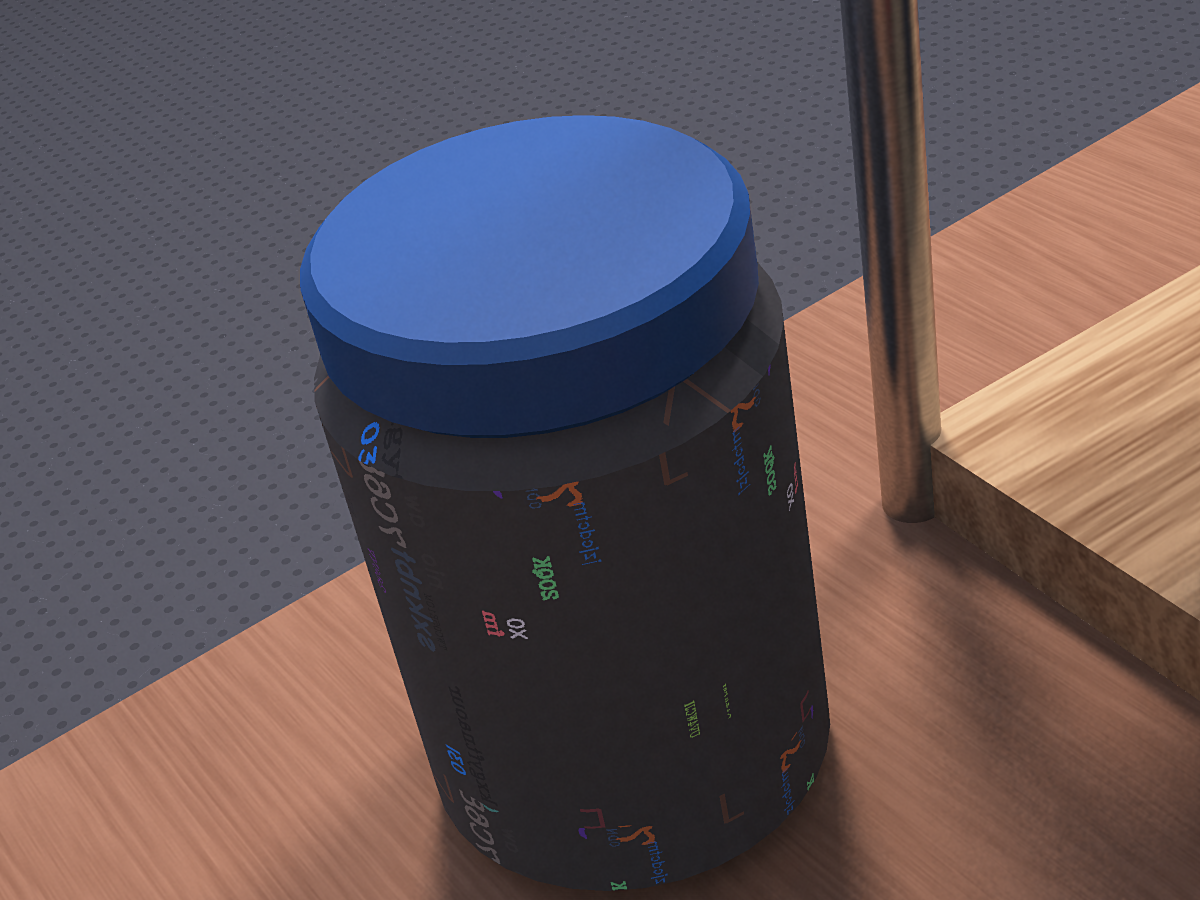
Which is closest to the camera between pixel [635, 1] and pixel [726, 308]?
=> The closer one is pixel [726, 308].
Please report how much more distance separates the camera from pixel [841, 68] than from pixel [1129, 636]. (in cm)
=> My estimate is 155.5 centimetres.
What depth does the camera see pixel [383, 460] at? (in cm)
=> The depth is 23.8 centimetres.
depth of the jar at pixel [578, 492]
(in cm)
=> Its depth is about 23.0 centimetres.
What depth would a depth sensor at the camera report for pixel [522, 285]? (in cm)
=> It's roughly 23.0 centimetres from the lens.
